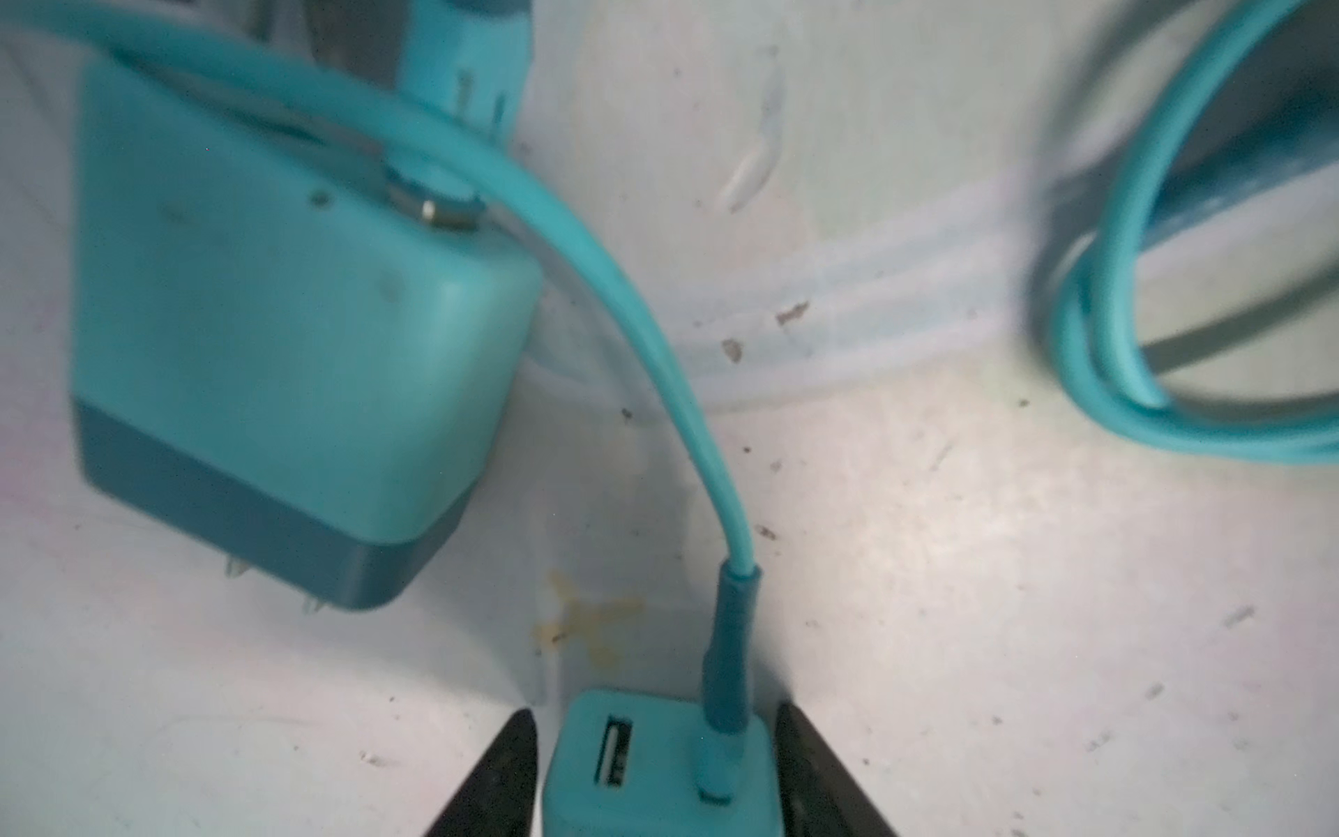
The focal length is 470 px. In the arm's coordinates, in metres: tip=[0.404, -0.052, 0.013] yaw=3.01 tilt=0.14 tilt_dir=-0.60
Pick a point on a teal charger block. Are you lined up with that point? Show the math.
Teal charger block: pixel (621, 789)
Going straight down, the gripper lands at: (649, 710)
Error right in the picture: about -0.002 m
Error up in the picture: about 0.009 m (measured parallel to the ground, though from here the point appears below the landing spot)
Picture right, in the arm's axes = (cos(yaw), sin(yaw)) = (cos(3.01), sin(3.01)) = (-0.991, 0.131)
Picture up, in the arm's axes = (-sin(yaw), cos(yaw)) = (-0.131, -0.991)
Move = error right * picture right + error up * picture up = -0.002 * (-0.991, 0.131) + 0.009 * (-0.131, -0.991) = (0.001, -0.009) m
Goal = tip + move = (0.404, -0.052) + (0.001, -0.009) = (0.405, -0.061) m
Length of the move = sqrt(0.001^2 + (-0.009)^2) = 0.009 m
Lined up (within 0.02 m)? 0.009 < 0.02, so yes
